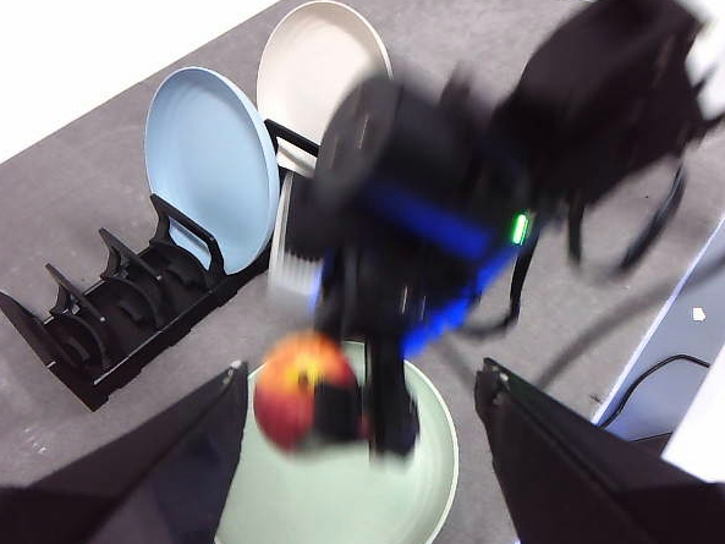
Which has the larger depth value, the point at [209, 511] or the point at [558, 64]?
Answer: The point at [558, 64], I'd say.
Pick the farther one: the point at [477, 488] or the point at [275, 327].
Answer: The point at [275, 327] is deeper.
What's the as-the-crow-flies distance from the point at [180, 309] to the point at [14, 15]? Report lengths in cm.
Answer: I get 46.9 cm.
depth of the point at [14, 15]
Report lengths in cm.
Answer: That's 70.0 cm.
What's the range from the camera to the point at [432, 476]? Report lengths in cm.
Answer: That's 43.2 cm.
